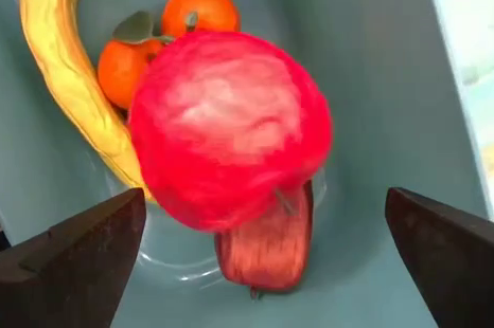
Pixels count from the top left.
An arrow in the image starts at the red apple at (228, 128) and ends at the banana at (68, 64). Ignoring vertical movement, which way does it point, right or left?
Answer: left
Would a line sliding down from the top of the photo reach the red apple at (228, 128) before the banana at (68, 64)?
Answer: no
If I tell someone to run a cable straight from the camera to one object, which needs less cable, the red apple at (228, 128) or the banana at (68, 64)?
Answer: the red apple
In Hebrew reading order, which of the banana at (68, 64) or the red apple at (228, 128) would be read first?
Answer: the red apple
